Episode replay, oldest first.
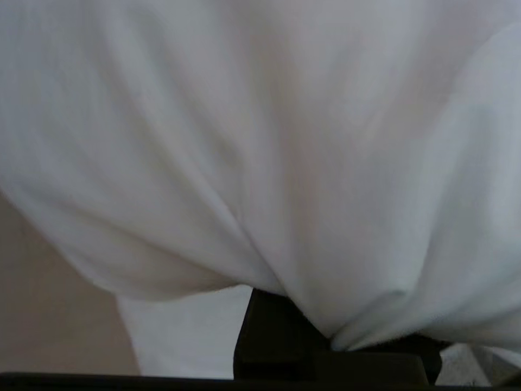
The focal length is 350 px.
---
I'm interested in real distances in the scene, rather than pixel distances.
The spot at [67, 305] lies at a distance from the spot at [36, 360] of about 14.9 cm.
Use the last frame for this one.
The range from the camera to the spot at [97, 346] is 88.3 cm.
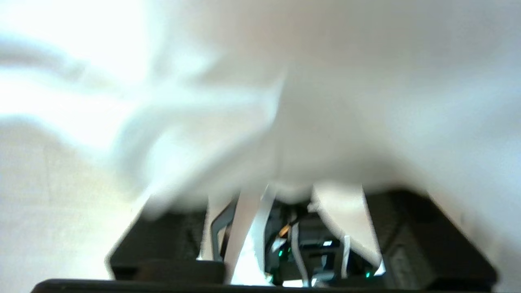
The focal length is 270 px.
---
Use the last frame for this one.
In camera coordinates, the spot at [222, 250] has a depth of 70.5 cm.
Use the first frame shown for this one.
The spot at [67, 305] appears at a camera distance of 90.3 cm.
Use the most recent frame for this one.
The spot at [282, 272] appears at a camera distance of 76.1 cm.
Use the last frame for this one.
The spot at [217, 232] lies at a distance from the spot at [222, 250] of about 6.0 cm.
